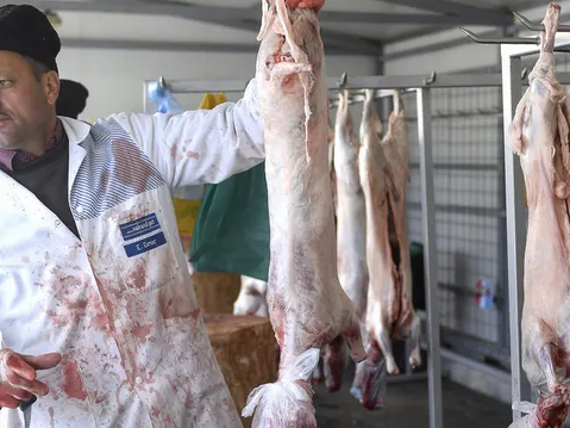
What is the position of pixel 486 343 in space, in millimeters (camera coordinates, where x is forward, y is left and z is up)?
(8378, -1876, -1212)

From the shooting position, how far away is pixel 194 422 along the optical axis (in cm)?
264

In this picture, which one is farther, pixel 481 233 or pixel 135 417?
pixel 481 233

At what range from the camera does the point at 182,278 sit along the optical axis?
270cm

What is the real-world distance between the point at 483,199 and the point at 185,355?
634cm

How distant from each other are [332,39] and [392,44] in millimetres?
722

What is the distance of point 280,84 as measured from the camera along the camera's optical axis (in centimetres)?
229

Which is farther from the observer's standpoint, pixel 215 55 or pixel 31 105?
pixel 215 55

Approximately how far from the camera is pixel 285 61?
2262mm

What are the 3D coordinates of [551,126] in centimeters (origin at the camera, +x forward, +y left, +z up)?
(218, -65, 21)

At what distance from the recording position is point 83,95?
439cm

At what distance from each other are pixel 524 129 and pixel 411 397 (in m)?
6.04

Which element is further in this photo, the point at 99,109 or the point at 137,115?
the point at 99,109

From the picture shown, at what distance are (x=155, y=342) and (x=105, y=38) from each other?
27.2ft

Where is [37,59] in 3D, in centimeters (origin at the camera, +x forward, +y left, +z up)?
(264, 69, 44)

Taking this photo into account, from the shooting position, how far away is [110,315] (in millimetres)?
2546

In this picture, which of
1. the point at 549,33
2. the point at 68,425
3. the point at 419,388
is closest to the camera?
the point at 549,33

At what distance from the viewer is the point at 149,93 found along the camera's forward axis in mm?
3960

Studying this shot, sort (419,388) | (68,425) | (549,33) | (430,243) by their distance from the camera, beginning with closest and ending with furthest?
(549,33), (68,425), (430,243), (419,388)

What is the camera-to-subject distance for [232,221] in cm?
373

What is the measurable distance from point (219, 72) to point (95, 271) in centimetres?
835

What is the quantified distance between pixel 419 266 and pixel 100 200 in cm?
655

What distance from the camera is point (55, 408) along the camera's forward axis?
255 cm
